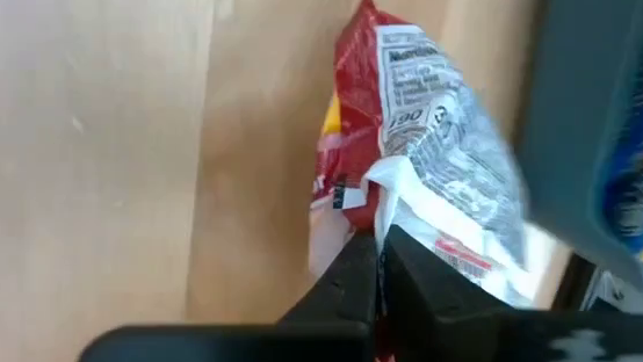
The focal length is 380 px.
### please estimate depth for the teal bin @ [590, 115]
Report lengths in m. Digits only.
0.170

### please estimate depth for the point at [296, 122]
Report lengths in m. Digits only.
0.128

### please estimate depth for the point at [409, 340]
Report lengths in m. Digits only.
0.072

### please estimate depth for the point at [510, 149]
Report lengths in m. Digits only.
0.195

### please estimate depth for the point at [188, 123]
Report lengths in m. Digits only.
0.111

### please estimate depth for the point at [153, 243]
Report lengths in m. Digits only.
0.117

### Compute the depth of the point at [142, 145] in camera coordinates. Report lengths in m. Digits only.
0.107

